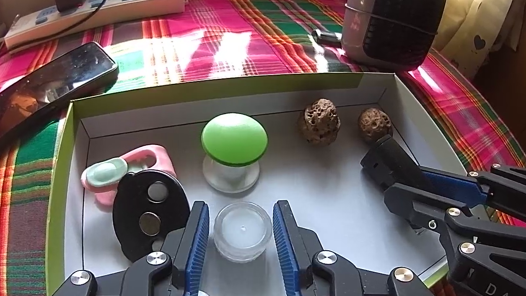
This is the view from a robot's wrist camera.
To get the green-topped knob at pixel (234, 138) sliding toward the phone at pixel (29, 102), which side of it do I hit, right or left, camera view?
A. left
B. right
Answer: B. right
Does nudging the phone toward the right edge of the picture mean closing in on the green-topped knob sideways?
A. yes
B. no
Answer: A. yes
